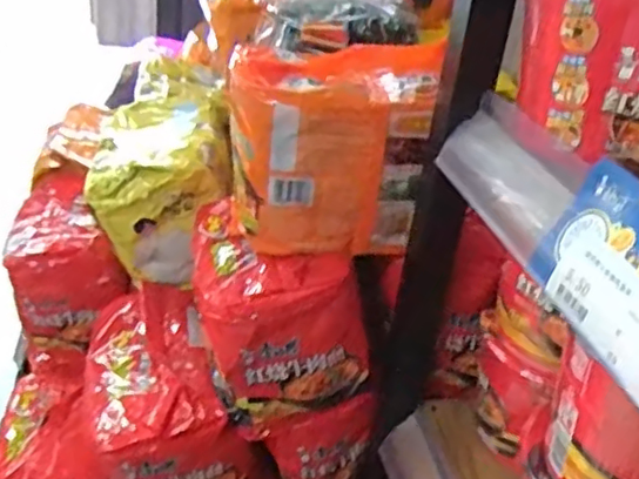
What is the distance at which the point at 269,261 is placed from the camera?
58.4 cm

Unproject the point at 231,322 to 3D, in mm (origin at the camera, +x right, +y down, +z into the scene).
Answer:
(-69, 65, 551)

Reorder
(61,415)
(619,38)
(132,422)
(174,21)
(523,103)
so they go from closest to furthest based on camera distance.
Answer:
(619,38), (523,103), (132,422), (61,415), (174,21)

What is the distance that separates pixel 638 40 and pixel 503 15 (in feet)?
0.339

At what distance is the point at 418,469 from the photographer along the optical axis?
56.8 cm

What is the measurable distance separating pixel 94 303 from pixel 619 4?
23.85 inches

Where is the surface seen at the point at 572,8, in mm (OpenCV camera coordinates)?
(131, -120, 363)

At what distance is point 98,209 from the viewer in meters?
0.700

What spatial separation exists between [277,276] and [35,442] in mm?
336

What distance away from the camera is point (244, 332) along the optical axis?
0.559m

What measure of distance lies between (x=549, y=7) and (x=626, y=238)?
14.4 centimetres

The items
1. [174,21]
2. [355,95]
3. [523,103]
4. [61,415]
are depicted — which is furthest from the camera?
[174,21]

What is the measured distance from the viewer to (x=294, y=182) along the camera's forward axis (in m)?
0.557

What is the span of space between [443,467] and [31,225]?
55.2cm

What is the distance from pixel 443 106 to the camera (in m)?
0.491

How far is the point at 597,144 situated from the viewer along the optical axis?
383 millimetres

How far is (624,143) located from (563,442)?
174 mm

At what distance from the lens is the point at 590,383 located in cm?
37.9

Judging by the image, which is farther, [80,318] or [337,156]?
[80,318]

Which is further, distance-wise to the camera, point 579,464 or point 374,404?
point 374,404

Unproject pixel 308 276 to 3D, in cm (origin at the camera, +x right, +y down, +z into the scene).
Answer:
(-0.9, 3.0, 57.2)

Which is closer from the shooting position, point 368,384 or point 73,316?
point 368,384

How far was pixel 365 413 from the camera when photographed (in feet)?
2.068
